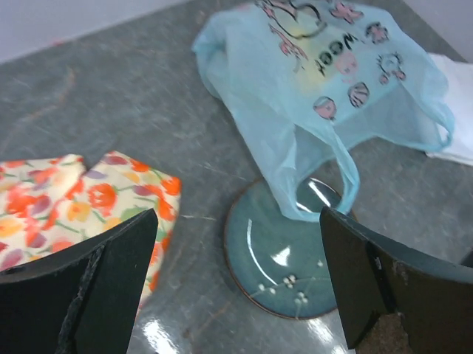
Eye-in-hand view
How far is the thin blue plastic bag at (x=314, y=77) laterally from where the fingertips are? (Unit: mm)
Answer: 124 millimetres right.
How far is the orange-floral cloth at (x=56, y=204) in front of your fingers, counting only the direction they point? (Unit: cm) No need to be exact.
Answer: 13 centimetres.
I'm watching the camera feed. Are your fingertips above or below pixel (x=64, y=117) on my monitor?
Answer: Below.
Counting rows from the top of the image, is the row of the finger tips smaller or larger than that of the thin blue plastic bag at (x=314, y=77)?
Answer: Larger.
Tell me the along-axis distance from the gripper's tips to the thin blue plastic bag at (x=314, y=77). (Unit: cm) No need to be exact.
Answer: 35 centimetres.
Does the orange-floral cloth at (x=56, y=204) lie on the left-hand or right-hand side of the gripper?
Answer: Left.
